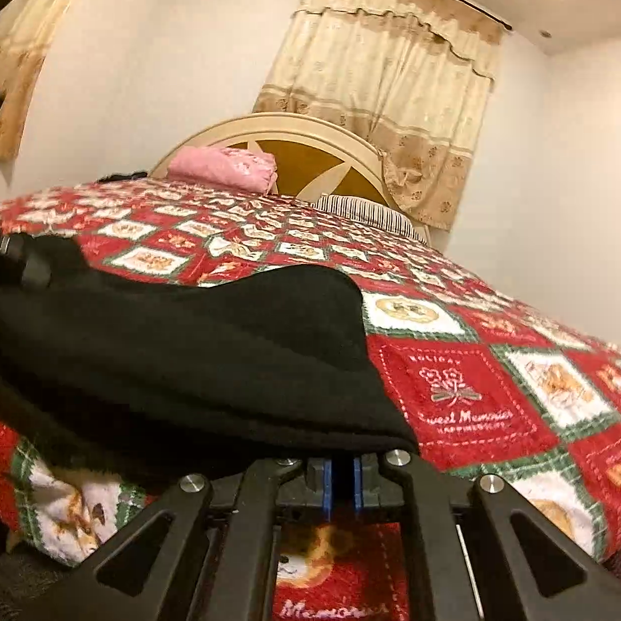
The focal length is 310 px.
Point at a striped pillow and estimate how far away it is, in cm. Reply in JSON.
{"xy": [362, 210], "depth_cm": 156.6}
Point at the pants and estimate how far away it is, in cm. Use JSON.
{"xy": [178, 352], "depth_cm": 9.5}
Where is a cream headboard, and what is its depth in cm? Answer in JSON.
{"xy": [287, 138], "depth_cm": 164.2}
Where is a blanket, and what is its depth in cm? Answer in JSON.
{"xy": [461, 397], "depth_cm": 14.8}
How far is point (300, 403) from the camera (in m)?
0.097
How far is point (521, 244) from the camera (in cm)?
164.0
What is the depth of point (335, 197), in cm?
159.2
